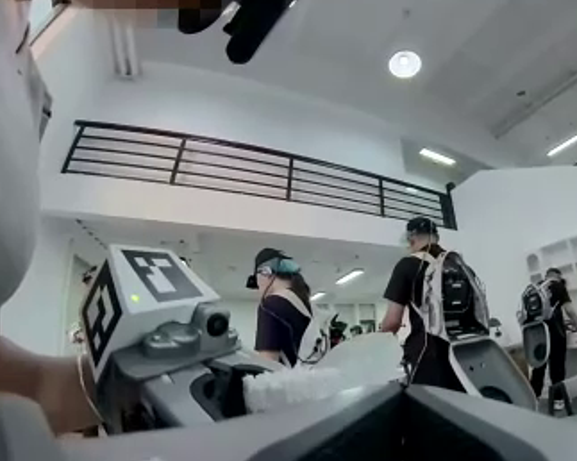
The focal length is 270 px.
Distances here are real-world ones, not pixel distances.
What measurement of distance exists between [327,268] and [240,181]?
2.350 metres

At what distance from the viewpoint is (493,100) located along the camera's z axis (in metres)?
4.621

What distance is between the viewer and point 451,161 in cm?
573.6

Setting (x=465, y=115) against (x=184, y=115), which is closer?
(x=184, y=115)

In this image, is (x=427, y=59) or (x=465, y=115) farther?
(x=465, y=115)

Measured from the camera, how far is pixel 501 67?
3862 millimetres

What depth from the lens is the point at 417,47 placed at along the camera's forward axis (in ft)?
13.599

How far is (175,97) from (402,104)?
13.574 feet

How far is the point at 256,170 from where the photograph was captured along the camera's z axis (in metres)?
4.023

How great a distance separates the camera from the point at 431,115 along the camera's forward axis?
5.145 meters

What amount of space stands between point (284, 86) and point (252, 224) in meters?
2.651

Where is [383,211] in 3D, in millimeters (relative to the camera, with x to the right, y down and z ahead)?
(1511, -328, 4257)

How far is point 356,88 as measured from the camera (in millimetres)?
4918

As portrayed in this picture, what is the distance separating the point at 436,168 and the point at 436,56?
2.757 metres

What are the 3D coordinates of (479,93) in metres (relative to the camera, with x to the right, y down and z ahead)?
(3.882, -3.221, 4.618)

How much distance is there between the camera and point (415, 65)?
3.523m

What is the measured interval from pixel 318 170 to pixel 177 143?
202.5 cm

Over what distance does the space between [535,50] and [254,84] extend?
530.8 cm

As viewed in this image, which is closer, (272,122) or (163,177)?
(163,177)

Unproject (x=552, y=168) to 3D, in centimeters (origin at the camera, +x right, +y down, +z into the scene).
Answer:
(331.1, -94.3, 234.8)

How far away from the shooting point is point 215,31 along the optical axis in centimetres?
458.3
